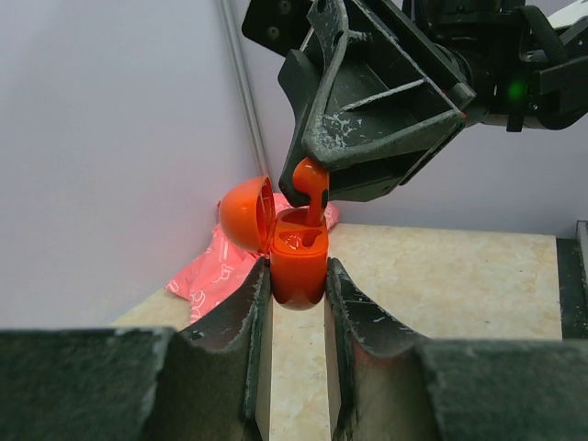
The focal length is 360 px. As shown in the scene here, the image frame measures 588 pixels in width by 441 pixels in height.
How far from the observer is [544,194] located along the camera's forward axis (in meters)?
0.683

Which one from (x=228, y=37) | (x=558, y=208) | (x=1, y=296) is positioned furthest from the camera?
(x=228, y=37)

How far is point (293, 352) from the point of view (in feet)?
1.693

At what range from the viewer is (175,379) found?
0.040 meters

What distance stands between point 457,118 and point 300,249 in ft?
0.307

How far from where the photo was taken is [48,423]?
2.9cm

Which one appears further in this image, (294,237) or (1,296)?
(1,296)

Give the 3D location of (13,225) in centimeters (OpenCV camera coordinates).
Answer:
(-44.5, 0.7, 55.3)

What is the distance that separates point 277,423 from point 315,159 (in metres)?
0.388

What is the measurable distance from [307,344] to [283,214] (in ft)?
1.406

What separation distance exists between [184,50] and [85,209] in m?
0.406

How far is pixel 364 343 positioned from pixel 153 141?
0.768 meters

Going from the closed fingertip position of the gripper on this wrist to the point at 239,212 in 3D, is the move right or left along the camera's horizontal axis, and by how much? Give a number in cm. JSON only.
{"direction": "left", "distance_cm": 2.1}

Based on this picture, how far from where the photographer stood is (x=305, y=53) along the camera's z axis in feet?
0.686

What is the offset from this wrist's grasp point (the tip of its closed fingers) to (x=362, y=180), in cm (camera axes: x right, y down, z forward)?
(2.7, -3.7, 1.1)

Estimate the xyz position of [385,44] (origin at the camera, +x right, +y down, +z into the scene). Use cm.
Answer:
(4.1, -8.4, 17.0)

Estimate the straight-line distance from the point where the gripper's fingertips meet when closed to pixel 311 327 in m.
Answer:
0.435

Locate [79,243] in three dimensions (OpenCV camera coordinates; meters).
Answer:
(-0.391, 0.041, 0.635)

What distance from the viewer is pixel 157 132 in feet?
2.454

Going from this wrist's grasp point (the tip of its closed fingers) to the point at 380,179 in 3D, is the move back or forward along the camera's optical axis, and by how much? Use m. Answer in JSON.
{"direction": "forward", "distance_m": 0.020}

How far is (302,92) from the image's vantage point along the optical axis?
0.636 ft

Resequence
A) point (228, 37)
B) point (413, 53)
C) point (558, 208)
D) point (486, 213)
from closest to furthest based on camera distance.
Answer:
point (413, 53) < point (558, 208) < point (486, 213) < point (228, 37)

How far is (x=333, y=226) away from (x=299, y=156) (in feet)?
2.399

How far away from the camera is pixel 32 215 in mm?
573

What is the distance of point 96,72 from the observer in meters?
0.635

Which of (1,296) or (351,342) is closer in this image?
(351,342)

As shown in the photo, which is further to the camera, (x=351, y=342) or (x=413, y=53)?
(x=413, y=53)
